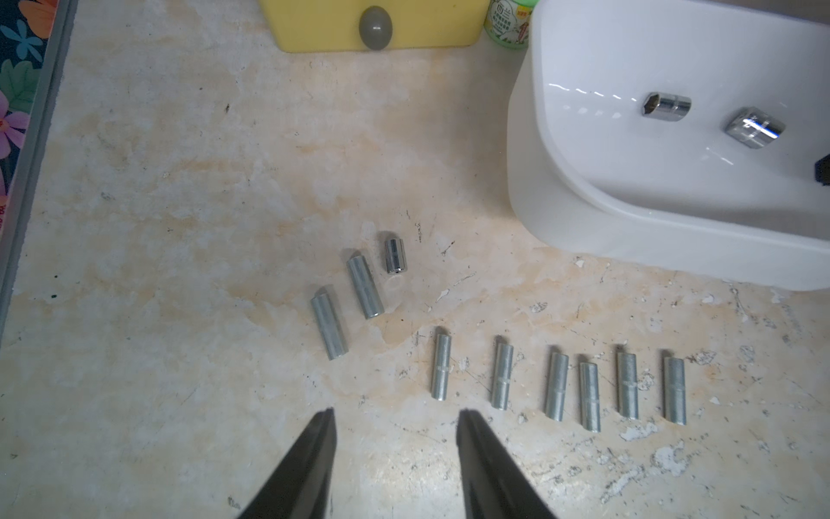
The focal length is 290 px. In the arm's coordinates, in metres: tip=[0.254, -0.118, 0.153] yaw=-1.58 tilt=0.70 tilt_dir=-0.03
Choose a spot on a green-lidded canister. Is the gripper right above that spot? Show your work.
Green-lidded canister: at (514, 35)
Spot straight below the gripper: (400, 369)
Offset right in the picture ≈ 0.105 m
Offset up in the picture ≈ 0.283 m
Picture right, in the arm's axes = (cos(yaw), sin(yaw)) = (cos(-1.58), sin(-1.58)) = (-0.009, -1.000)
Picture up, in the arm's axes = (-sin(yaw), cos(yaw)) = (1.000, -0.009)
Move = offset right × picture right + offset up × picture up = 0.105 × (-0.009, -1.000) + 0.283 × (1.000, -0.009) = (0.282, -0.108) m
Goal = tip + move = (0.254, -0.118) + (0.282, -0.108) = (0.536, -0.226) m
Distance to move = √(0.282² + (-0.108)²) = 0.302 m
Lined up (within 0.02 m)? 0.302 ≥ 0.02, so no
